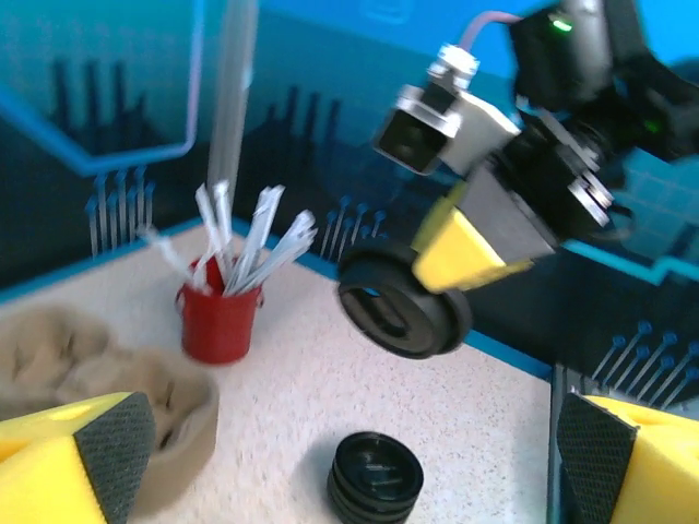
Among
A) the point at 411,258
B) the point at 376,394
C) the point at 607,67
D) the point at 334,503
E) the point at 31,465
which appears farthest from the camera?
the point at 376,394

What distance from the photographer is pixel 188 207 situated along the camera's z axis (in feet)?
2.805

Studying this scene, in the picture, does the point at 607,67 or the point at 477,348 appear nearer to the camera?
the point at 607,67

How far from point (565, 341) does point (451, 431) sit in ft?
0.976

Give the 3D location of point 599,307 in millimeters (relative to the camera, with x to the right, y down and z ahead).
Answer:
(399, 73, 675)

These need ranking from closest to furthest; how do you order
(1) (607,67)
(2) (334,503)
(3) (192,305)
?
1. (1) (607,67)
2. (2) (334,503)
3. (3) (192,305)

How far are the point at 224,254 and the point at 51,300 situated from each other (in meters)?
0.254

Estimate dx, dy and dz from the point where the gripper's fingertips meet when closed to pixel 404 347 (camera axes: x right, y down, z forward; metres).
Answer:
(0.032, 0.018, 0.165)

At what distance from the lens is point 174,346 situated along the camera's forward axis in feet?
1.846

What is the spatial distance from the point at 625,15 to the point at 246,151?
71.6cm

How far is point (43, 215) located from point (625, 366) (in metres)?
0.918

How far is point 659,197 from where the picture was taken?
23.33 inches

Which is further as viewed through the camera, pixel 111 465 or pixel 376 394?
pixel 376 394

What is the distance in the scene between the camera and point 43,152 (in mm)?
557

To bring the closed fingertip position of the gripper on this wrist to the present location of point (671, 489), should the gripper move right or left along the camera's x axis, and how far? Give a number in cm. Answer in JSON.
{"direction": "right", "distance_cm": 4.6}

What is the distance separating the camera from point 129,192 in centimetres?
71.0

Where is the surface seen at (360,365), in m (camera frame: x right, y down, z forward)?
(0.017, 0.151, 0.619)

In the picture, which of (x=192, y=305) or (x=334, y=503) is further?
(x=192, y=305)

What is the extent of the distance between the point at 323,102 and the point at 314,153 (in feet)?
0.309

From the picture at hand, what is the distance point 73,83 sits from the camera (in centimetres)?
55.5

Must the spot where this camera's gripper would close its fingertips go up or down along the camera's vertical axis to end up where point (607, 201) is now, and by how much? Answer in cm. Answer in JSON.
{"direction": "up", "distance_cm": 6.5}

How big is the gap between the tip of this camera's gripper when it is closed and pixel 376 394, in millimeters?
507

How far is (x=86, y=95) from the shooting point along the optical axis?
57.7 cm

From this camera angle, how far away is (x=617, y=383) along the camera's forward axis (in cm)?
70.4

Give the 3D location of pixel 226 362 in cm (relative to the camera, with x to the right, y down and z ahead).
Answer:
(-16.0, 13.2, 55.3)

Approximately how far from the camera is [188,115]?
2.474ft
